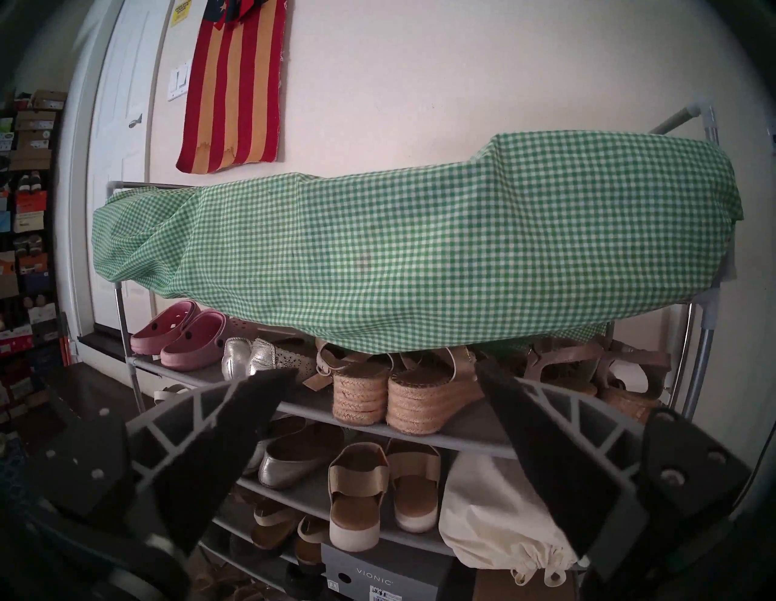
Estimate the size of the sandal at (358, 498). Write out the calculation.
True size ≈ 14.2 cm
Endpoints: (358, 442), (358, 551)
Apparent size = 551 - 442 = 109 px
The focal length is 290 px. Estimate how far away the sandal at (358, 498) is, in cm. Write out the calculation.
Distance = focal length × true size / apparent size = 290 × 14.2 / 109 = 37.8 cm
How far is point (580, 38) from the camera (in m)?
0.42
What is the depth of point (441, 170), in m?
0.21
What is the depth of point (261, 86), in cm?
65.6
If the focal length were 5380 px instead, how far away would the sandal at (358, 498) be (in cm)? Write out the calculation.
Distance = focal length × true size / apparent size = 5380 × 14.2 / 109 = 700.9 cm
